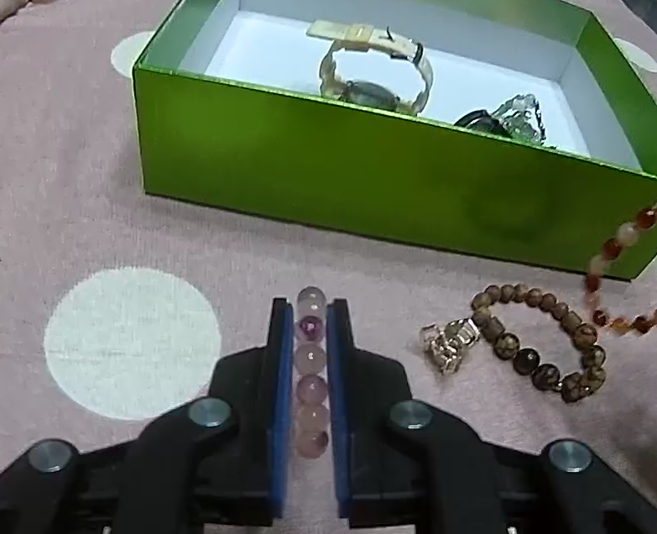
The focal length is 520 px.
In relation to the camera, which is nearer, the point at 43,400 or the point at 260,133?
the point at 43,400

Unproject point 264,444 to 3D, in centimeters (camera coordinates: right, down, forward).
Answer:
(-1.0, 2.9, 8.1)

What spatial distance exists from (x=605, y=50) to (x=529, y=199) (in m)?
0.186

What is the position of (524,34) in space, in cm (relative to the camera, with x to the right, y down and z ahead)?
(15.5, -17.4, 35.1)

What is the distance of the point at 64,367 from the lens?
18.1cm

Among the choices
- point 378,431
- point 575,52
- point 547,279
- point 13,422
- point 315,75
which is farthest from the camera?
point 575,52

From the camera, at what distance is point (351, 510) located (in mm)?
72

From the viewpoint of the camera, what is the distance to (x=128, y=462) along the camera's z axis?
0.229 feet

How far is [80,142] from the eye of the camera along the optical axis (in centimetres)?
25.0

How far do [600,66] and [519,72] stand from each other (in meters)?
0.076

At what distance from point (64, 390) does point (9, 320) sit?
0.133 feet

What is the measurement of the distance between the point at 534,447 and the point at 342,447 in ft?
0.495

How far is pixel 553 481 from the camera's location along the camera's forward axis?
6.8 cm

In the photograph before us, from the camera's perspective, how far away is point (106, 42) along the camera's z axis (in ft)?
1.011

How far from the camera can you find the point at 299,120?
195 mm

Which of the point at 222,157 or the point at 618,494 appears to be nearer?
the point at 618,494

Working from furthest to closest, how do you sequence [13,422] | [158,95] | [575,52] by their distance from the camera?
1. [575,52]
2. [158,95]
3. [13,422]

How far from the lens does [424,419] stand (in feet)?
0.277

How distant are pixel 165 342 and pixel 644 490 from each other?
0.730 feet

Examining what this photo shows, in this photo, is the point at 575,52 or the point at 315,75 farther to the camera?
the point at 575,52

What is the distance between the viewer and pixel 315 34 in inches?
10.23

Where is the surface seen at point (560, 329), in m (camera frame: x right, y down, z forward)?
(0.114, 0.034, 0.237)

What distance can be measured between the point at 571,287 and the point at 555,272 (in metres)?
0.012
